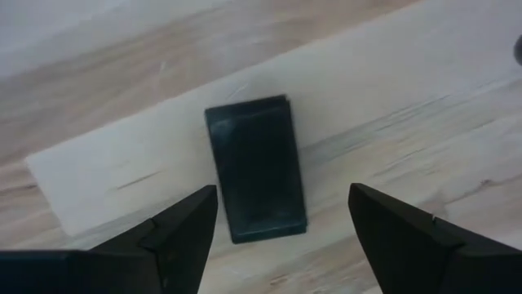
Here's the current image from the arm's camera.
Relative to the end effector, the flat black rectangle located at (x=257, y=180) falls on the left.
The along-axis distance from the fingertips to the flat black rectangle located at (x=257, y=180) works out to 6 mm.
